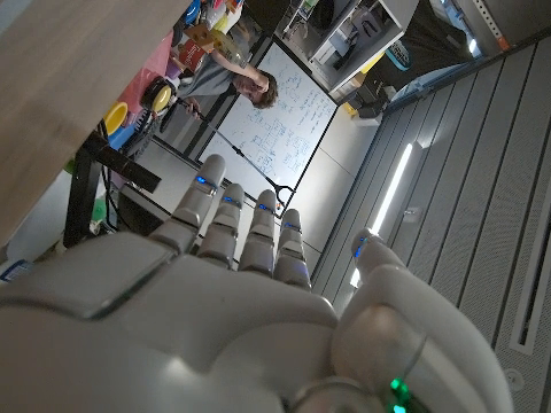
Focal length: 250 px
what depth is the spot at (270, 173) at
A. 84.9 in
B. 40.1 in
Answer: A. 84.9 in
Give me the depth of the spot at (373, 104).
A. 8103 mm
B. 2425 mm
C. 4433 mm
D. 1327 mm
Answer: B. 2425 mm
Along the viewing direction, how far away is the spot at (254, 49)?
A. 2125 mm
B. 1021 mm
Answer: A. 2125 mm
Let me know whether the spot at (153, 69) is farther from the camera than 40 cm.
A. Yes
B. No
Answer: A. Yes
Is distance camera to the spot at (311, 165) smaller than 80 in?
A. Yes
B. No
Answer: B. No
